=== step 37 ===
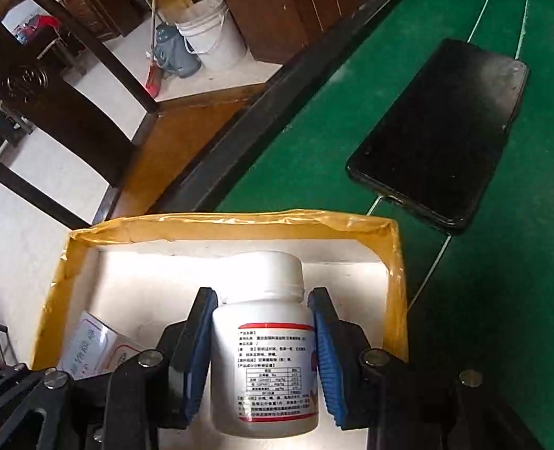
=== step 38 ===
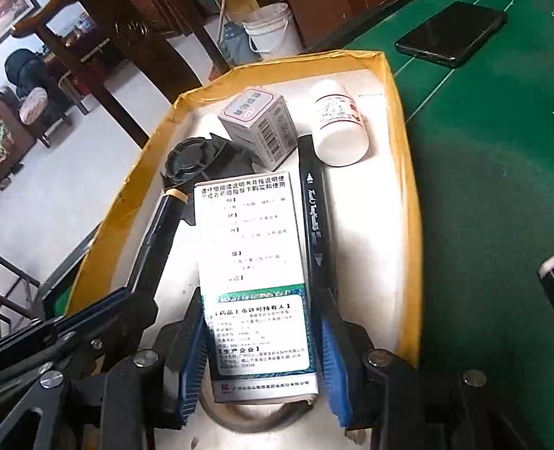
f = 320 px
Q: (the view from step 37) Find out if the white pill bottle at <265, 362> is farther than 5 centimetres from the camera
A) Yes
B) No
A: A
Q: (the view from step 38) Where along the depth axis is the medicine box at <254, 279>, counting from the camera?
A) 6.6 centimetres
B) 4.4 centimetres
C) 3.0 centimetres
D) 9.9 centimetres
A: D
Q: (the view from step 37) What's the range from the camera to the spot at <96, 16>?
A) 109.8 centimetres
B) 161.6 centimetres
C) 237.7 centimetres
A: C
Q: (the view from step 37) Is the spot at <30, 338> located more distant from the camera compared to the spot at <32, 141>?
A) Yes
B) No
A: B
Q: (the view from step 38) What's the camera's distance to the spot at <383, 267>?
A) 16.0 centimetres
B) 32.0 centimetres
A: A
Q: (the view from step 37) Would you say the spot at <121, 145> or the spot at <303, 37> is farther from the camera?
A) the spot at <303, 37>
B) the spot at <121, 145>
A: A
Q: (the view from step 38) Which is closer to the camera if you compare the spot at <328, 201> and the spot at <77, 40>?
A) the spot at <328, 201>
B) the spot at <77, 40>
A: A
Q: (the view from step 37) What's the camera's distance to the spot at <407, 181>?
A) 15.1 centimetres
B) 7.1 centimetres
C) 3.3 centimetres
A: A
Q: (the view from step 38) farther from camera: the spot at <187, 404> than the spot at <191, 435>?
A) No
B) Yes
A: A
